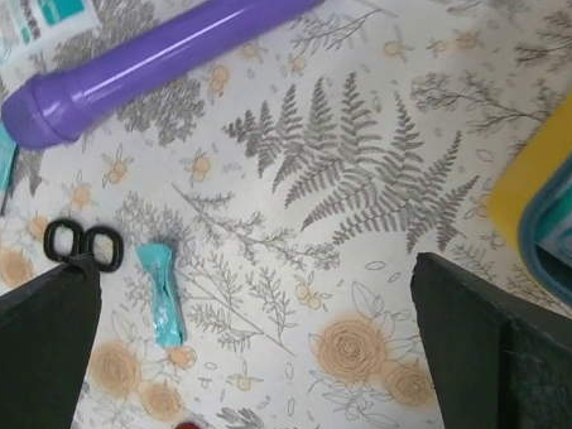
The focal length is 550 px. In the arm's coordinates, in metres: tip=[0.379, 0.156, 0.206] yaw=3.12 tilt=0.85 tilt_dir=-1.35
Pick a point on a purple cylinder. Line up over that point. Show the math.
Purple cylinder: pixel (66, 99)
Going straight down, the gripper lands at: (343, 207)
Error right in the image ≈ -0.168 m
Error up in the image ≈ 0.068 m
Image right, in the arm's axes = (cos(yaw), sin(yaw)) = (cos(3.12), sin(3.12)) = (-1.000, 0.022)
Image up, in the arm's axes = (-sin(yaw), cos(yaw)) = (-0.022, -1.000)
Move = error right × image right + error up × image up = -0.168 × (-1.000, 0.022) + 0.068 × (-0.022, -1.000) = (0.167, -0.072) m
Target = tip + move = (0.379, 0.156) + (0.167, -0.072) = (0.546, 0.084) m
Length of the move = √(0.167² + (-0.072)²) = 0.182 m
Lined up already (within 0.02 m)? 0.182 ≥ 0.02, so no
